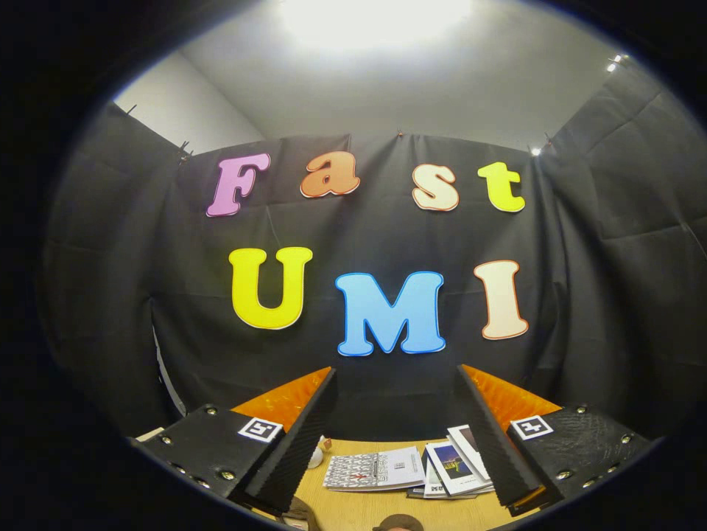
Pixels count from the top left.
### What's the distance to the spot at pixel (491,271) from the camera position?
667mm

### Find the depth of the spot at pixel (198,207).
860mm

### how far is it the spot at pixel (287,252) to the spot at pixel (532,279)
819mm

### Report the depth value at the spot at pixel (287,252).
771mm

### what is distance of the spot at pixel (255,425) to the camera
70mm

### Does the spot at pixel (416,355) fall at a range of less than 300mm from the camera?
no

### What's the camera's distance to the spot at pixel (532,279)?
638mm

